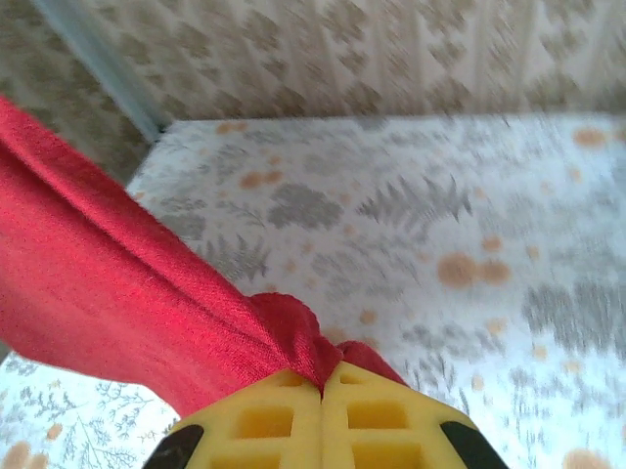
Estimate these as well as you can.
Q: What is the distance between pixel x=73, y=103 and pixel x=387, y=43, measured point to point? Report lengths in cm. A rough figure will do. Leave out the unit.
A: 59
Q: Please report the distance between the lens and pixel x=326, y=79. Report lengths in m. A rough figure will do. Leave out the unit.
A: 0.64
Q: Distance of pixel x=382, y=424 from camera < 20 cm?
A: yep
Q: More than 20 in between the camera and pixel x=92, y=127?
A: yep
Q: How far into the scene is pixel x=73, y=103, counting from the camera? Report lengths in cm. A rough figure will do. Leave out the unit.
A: 72
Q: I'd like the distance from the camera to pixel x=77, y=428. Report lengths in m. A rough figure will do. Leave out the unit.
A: 0.48
